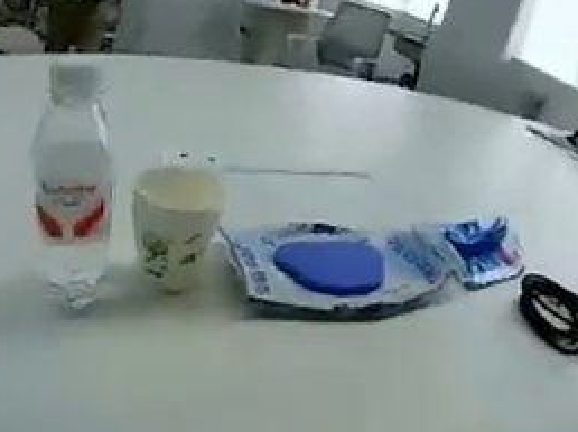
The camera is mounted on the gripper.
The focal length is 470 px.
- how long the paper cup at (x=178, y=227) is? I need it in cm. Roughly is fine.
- approximately 10 cm
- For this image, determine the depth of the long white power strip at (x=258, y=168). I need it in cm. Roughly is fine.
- approximately 60 cm
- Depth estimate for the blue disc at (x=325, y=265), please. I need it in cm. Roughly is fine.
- approximately 43 cm
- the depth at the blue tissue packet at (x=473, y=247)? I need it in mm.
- approximately 512 mm
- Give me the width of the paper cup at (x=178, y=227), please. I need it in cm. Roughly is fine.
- approximately 6 cm
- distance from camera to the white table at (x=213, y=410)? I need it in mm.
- approximately 293 mm
